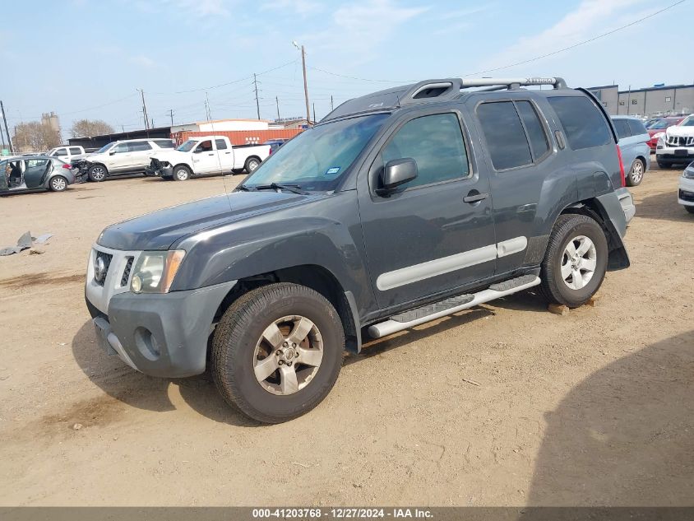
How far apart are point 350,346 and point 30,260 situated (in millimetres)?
7261

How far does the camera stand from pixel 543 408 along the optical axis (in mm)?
3417

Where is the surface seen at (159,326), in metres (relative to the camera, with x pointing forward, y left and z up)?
(3.06, 1.06, -0.37)

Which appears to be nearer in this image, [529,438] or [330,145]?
[529,438]

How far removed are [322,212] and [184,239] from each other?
89cm

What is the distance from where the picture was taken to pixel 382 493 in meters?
2.73

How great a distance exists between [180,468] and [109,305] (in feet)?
3.49

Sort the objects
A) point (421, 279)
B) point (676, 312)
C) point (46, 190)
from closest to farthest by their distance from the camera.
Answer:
point (421, 279)
point (676, 312)
point (46, 190)

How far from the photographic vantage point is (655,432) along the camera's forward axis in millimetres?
3095

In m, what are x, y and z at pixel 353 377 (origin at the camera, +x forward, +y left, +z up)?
(4.03, -0.05, -0.87)

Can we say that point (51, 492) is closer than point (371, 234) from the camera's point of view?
Yes

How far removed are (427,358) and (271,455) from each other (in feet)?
5.26

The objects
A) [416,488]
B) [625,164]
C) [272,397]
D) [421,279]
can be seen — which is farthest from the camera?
[625,164]

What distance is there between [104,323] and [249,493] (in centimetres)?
157

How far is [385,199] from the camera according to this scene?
3.76m

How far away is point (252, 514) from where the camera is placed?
264 centimetres

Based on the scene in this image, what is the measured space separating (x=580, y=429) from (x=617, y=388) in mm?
635

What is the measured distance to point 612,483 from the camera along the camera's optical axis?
2687mm

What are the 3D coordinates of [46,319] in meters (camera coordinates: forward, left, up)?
(5.72, 3.18, -0.63)

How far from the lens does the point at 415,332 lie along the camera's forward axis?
4.79m

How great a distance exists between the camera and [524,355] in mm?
4208

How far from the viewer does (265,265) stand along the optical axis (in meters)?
3.28

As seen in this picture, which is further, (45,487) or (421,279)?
(421,279)
